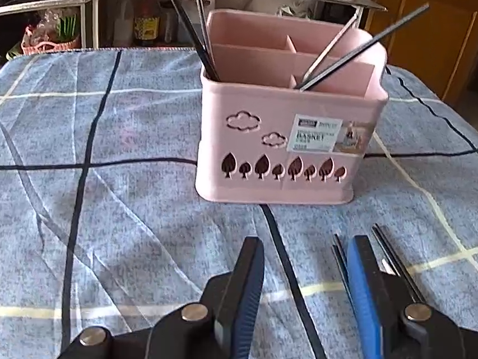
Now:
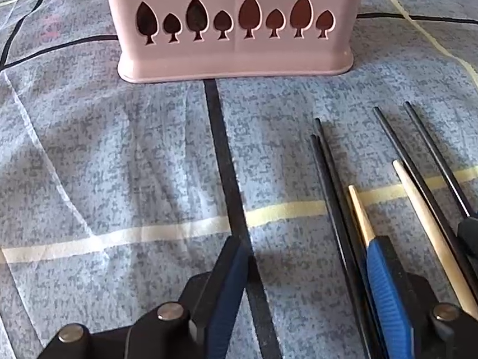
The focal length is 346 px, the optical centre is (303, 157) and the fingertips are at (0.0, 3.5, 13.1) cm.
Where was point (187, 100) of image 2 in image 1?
[254, 219]
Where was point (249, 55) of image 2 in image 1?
[290, 191]
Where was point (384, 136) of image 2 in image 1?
[376, 243]
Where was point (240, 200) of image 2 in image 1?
[296, 282]
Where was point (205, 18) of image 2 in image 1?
[268, 167]
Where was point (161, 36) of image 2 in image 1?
[236, 174]
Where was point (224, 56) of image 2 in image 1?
[274, 190]
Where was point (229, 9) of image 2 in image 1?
[284, 163]
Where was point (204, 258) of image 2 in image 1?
[279, 311]
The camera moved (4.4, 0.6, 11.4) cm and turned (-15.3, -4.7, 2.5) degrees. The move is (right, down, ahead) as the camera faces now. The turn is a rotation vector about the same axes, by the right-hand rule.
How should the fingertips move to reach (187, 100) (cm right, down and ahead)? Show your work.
Match in image 1: (254, 219)
Lens distortion: small
With the camera's turn undone = (254, 219) rotated by (15.3, 4.7, -2.5) degrees = (284, 127)
Disparity in x = 284 - 187 = 97 px
Pixels from centre = 284 - 303 = -19 px
Depth = (focal length * move right - pixels from centre * move ahead) / disparity = (346 * 4.4 - (-19) * 11.4) / 97 = (1522.4 - (-216.6)) / 97 = 1739 / 97 = 17.9 cm
Right of the camera ≈ -6.3 cm
Down from the camera ≈ -3.1 cm
Offset = (right, down, depth) - fingertips = (-6.3, -3.1, 17.9) - (0.0, 3.5, 13.1) = (-6.3, -6.6, 4.8) cm
Would closing now pinch that exact spot? no
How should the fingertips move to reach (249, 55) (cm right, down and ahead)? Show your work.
Match in image 1: (290, 191)
Lens distortion: small
With the camera's turn undone = (290, 191) rotated by (15.3, 4.7, -2.5) degrees = (318, 98)
Disparity in x = 318 - 249 = 69 px
Pixels from centre = 318 - 303 = 15 px
Depth = (focal length * move right - pixels from centre * move ahead) / disparity = (346 * 4.4 - 15 * 11.4) / 69 = (1522.4 - 171) / 69 = 1351.4 / 69 = 19.6 cm
Right of the camera ≈ -3.2 cm
Down from the camera ≈ -6.0 cm
Offset = (right, down, depth) - fingertips = (-3.2, -6.0, 19.6) - (0.0, 3.5, 13.1) = (-3.2, -9.5, 6.5) cm
Would closing now pinch that exact spot? no
